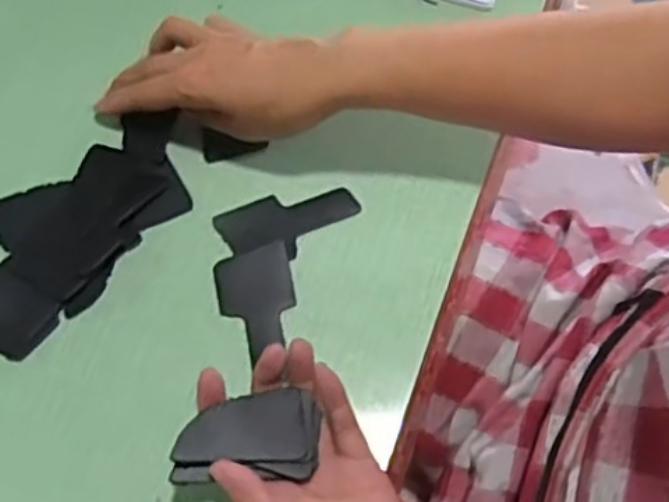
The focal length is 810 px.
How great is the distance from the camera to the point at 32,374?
0.46 m

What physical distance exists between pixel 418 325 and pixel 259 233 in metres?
0.11

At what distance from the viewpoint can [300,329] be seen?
1.547ft

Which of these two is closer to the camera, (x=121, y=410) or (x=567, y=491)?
(x=567, y=491)

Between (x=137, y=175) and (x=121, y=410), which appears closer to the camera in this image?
(x=121, y=410)

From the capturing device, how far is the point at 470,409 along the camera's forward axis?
0.51m

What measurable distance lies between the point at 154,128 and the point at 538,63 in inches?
9.71

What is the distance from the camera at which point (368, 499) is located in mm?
407

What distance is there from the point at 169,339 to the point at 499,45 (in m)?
0.25

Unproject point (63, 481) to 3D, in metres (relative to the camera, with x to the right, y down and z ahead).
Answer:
(-0.147, 0.125, 0.440)

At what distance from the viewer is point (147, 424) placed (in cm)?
45.2

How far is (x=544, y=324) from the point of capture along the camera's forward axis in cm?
49.8

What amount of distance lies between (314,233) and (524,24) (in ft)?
0.56

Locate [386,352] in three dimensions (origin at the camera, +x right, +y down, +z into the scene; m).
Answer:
(0.030, 0.059, 0.470)

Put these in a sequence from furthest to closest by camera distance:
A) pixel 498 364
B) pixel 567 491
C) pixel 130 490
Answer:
pixel 498 364 > pixel 130 490 > pixel 567 491

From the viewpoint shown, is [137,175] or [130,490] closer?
[130,490]

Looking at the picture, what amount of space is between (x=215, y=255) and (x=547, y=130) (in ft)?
0.68

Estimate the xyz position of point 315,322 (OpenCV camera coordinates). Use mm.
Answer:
(-11, 42, 474)

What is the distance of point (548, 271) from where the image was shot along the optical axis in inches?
20.33

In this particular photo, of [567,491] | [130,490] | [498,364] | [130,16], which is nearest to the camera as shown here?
[567,491]

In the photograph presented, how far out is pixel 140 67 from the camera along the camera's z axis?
499 millimetres

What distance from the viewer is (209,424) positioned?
0.41 m

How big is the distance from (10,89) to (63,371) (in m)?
0.20
